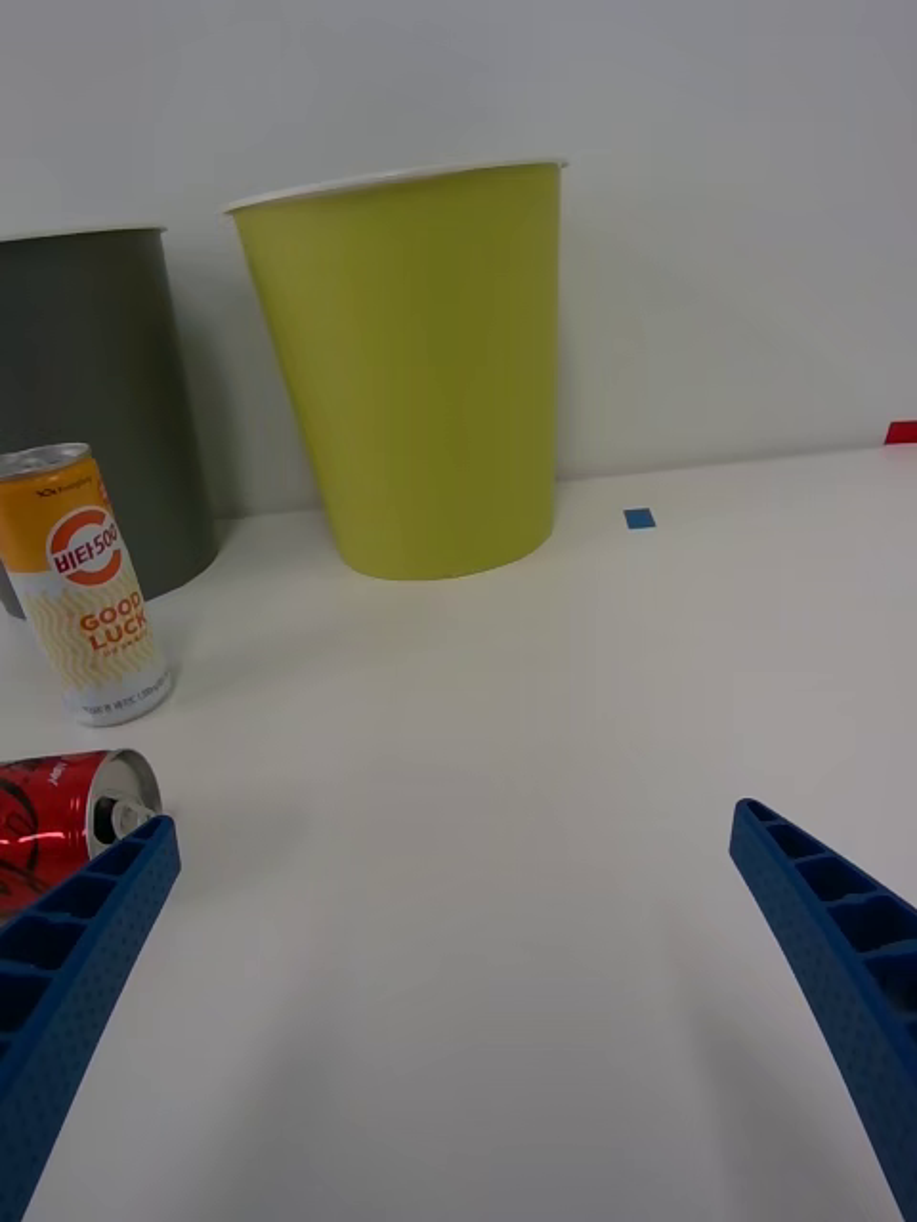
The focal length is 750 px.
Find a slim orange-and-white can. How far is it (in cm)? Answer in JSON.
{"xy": [85, 583], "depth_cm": 34.6}
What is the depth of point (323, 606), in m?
0.47
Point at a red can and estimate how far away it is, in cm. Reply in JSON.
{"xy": [58, 816], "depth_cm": 24.9}
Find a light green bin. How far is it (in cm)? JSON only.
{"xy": [421, 361], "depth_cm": 41.8}
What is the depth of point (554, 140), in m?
0.52
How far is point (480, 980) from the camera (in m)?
0.23
